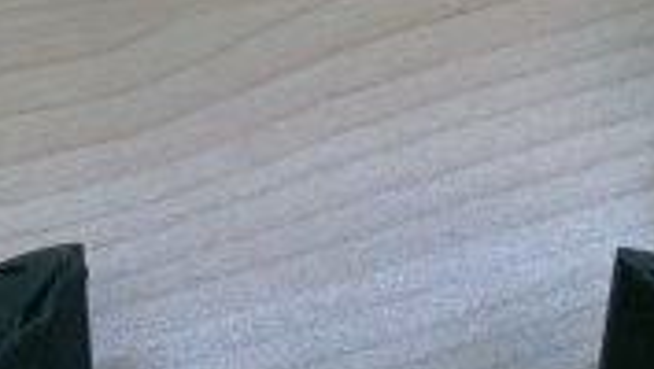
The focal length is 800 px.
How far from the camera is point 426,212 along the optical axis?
0.409ft

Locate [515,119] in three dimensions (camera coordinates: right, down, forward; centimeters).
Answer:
(3.1, -1.0, 13.6)

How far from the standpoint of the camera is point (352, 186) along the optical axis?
126mm

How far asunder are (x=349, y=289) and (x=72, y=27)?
0.07 m

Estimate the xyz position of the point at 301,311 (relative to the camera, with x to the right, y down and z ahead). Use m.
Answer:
(-0.004, 0.018, 0.114)

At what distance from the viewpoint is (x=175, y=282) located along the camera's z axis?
0.12m

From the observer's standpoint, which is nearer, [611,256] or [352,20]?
[611,256]

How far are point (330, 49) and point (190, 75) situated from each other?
0.03 meters

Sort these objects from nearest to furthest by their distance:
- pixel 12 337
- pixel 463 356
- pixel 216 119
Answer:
pixel 12 337 < pixel 463 356 < pixel 216 119

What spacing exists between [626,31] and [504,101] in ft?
0.10

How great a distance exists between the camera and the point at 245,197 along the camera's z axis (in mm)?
124

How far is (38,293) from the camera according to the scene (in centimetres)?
7.7

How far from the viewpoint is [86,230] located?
11.9 centimetres

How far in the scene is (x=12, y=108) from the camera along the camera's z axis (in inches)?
5.15

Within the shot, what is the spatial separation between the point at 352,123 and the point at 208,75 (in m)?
0.03

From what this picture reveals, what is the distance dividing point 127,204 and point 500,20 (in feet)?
0.24

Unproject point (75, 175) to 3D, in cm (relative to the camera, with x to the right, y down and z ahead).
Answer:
(-4.0, -0.1, 12.4)

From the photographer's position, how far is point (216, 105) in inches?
5.27

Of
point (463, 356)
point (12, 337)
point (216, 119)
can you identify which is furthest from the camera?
point (216, 119)

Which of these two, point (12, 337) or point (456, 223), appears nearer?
point (12, 337)

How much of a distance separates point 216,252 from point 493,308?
4.1 cm

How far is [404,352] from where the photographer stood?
0.11 m

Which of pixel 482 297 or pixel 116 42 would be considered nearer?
pixel 482 297
